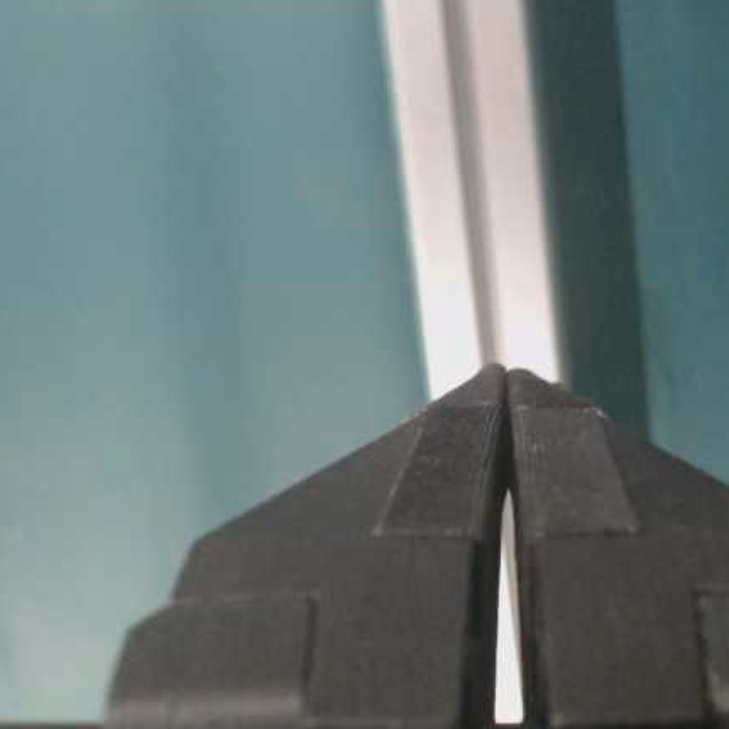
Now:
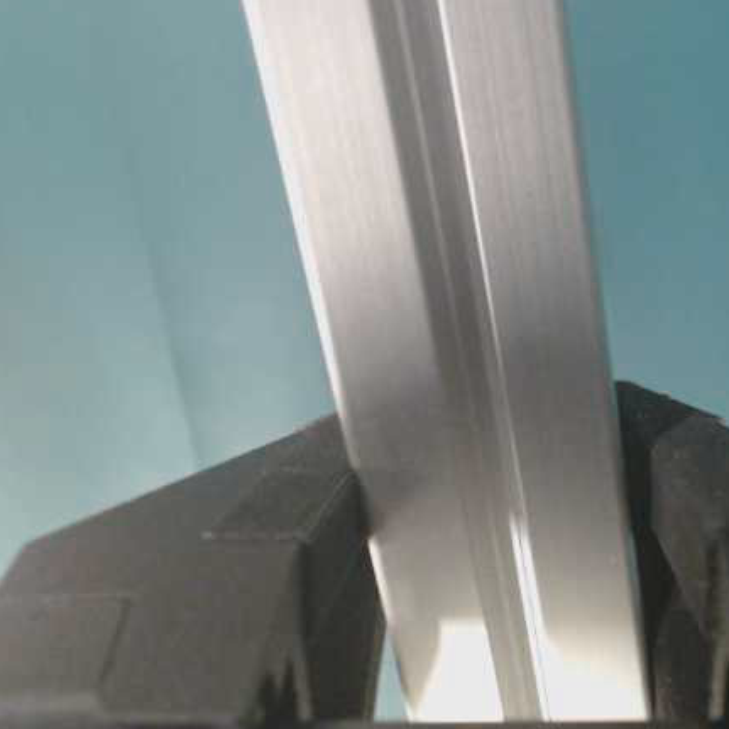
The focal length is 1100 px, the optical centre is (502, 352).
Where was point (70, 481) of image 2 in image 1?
out of view
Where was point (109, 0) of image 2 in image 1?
out of view
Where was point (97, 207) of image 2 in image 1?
out of view
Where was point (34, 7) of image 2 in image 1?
out of view
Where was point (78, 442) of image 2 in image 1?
out of view
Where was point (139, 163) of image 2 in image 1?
out of view
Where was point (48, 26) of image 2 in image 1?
out of view
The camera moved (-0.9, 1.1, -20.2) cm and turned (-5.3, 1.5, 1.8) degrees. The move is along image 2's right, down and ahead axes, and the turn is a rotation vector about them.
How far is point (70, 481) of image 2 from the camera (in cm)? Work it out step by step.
In image 1: out of view, so can't triangulate
Estimated depth ~ 50.6 cm
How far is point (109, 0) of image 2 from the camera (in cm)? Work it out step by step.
In image 1: out of view, so can't triangulate
Estimated depth ~ 44.0 cm
